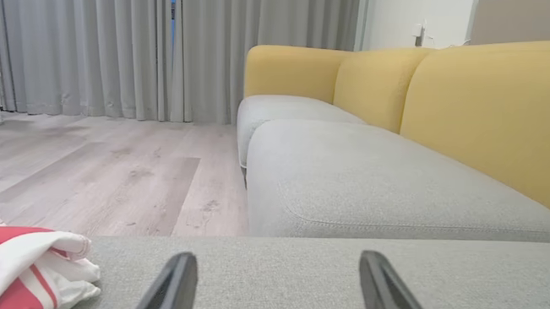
> How far away does the spot at (514,168) sit from the point where this was shot?
Approx. 0.98 m
> How far away does the spot at (363,1) sit from the point where this was shot?
Approx. 3.58 m
> How far away does the spot at (196,102) sit from the point where this was shot?
Approx. 3.75 m
> How far away does the spot at (36,93) sit from the point where this was shot?
Approx. 3.57 m
> How far away does the spot at (308,45) sit from the point where this was shot?
Approx. 3.74 m
> How far away does the spot at (221,273) sit from the point where this was shot?
Approx. 0.36 m
